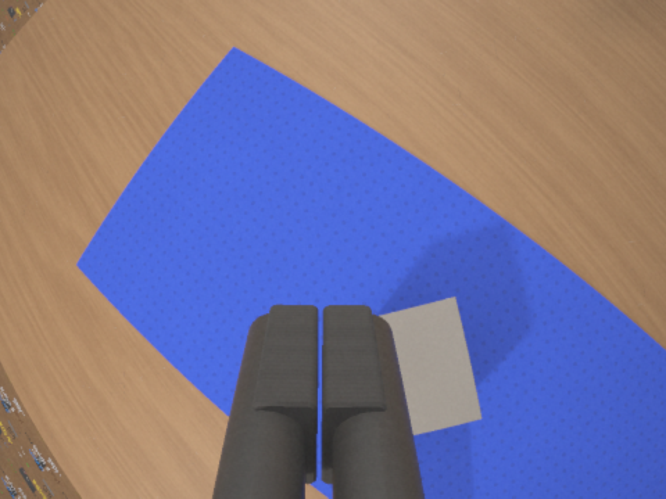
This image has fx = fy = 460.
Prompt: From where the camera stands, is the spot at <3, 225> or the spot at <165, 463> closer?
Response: The spot at <165, 463>.

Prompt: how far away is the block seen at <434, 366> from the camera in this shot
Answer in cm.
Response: 26.3cm.

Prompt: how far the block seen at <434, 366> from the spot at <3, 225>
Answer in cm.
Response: 47.6cm.

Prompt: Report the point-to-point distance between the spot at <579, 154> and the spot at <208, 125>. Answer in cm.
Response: 32.3cm.

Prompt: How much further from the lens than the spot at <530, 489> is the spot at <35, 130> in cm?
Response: 12.7cm.

